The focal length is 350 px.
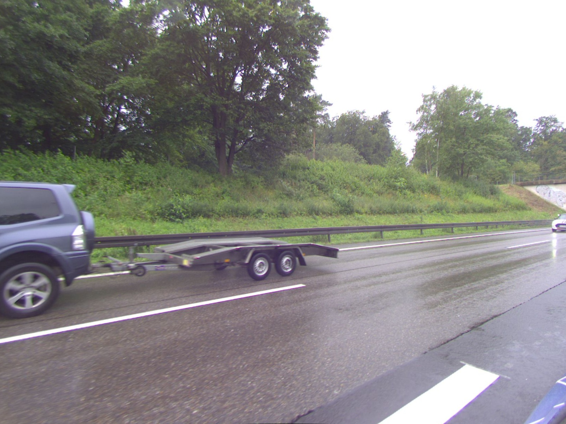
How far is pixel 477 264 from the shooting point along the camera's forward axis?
9360 mm

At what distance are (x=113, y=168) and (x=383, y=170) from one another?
2198 centimetres

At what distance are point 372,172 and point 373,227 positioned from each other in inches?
490

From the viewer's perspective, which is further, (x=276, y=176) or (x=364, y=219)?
(x=276, y=176)

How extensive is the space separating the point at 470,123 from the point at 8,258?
44.6 meters

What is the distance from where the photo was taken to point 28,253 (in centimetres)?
488

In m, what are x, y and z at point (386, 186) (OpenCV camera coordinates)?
(8.58, -2.05, 29.08)

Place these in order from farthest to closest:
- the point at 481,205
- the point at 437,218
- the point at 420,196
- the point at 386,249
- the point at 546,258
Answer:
the point at 481,205 > the point at 420,196 > the point at 437,218 > the point at 386,249 > the point at 546,258

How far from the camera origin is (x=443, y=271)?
28.0 ft

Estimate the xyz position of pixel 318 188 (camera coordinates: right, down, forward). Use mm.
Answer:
(2384, -1504, 23423)

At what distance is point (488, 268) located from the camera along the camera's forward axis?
8.91 m

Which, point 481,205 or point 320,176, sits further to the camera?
point 481,205

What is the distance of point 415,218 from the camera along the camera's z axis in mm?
23953

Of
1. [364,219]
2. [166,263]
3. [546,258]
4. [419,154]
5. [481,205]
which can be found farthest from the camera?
[419,154]

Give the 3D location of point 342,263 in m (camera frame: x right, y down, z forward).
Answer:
(1.64, 1.36, 9.59)

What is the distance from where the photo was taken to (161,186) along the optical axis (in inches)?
672

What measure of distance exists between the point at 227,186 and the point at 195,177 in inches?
77.6

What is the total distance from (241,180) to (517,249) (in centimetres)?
1437

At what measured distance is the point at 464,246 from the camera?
14452mm

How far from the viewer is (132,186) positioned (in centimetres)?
1611

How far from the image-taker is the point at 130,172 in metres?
17.8

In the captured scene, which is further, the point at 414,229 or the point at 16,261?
the point at 414,229

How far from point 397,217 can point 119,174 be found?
1655 cm
